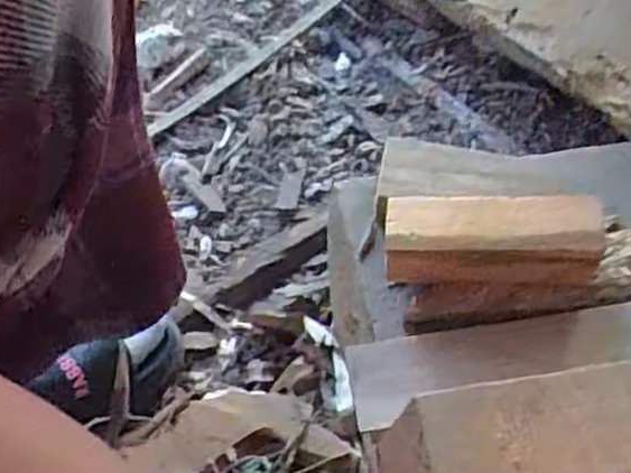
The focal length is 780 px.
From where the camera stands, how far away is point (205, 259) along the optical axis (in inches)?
26.33

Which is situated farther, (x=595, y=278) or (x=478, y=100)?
(x=478, y=100)

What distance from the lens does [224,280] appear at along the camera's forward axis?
650mm

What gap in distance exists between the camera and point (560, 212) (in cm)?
43.6

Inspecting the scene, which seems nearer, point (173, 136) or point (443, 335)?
point (443, 335)

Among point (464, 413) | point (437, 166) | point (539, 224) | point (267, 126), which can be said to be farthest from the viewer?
point (267, 126)

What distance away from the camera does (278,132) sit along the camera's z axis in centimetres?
72.3

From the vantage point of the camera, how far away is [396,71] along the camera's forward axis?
0.76 meters

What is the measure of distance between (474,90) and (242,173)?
24.0 cm

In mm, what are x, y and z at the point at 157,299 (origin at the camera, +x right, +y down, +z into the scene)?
(-85, 34, 426)

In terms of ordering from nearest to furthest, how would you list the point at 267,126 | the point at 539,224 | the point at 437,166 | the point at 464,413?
the point at 464,413 → the point at 539,224 → the point at 437,166 → the point at 267,126

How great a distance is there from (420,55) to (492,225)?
15.21 inches

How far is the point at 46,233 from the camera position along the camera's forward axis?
276mm

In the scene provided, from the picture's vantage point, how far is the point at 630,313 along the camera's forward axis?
459 millimetres

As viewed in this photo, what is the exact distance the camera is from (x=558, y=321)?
46.0 centimetres

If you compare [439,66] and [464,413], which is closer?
[464,413]

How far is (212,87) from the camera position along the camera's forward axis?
0.76m

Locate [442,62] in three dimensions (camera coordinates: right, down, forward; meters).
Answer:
(0.125, -0.171, 0.767)

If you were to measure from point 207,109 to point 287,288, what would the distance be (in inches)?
8.50

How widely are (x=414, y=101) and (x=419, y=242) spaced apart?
32.3cm

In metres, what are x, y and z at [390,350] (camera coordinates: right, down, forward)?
(0.044, 0.066, 0.453)

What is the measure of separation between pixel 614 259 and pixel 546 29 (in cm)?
27.1

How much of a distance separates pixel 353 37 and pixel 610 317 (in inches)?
17.08
